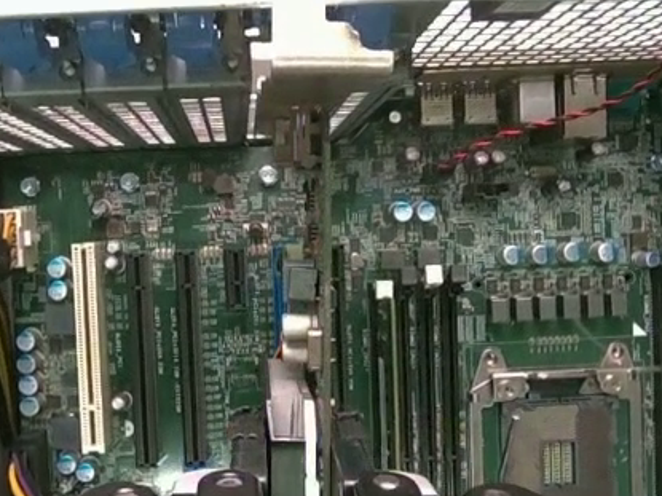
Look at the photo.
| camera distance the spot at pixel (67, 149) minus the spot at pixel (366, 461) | 11.4 centimeters |
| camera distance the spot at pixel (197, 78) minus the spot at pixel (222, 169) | -10.7 centimeters |
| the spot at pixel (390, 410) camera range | 27.1 centimeters |
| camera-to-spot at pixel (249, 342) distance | 26.4 centimeters |
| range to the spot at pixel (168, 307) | 25.8 centimeters |
